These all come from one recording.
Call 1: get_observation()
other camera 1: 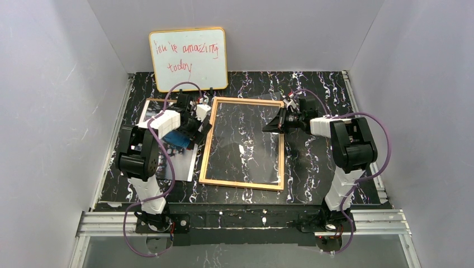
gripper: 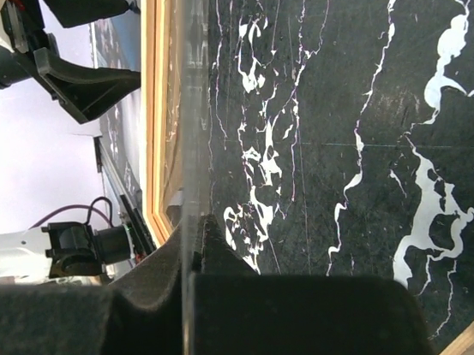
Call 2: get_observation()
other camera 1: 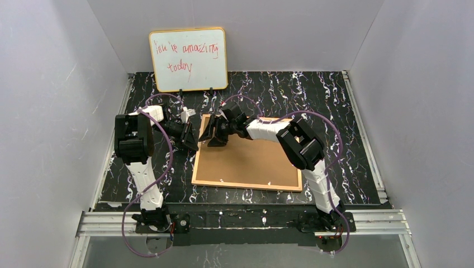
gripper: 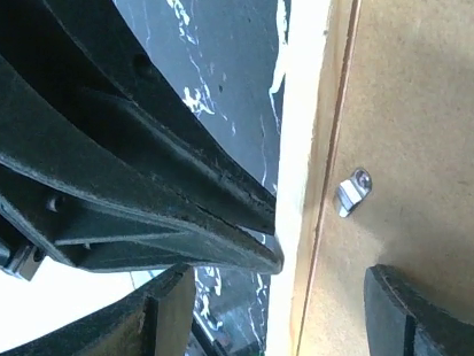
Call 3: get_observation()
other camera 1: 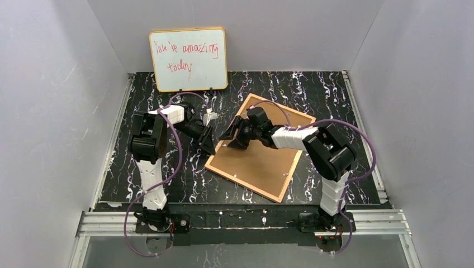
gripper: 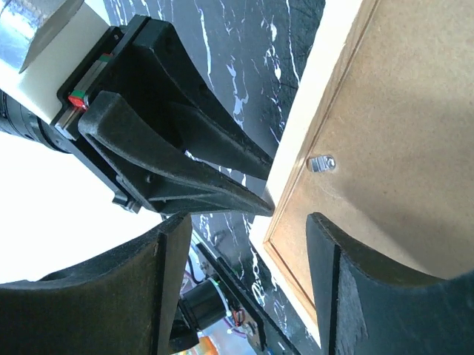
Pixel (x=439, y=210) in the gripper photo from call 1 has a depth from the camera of 13.3 cm.
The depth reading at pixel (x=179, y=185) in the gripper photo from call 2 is 18.5 cm.
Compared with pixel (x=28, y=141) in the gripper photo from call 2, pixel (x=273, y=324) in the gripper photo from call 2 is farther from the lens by 8.4 cm.
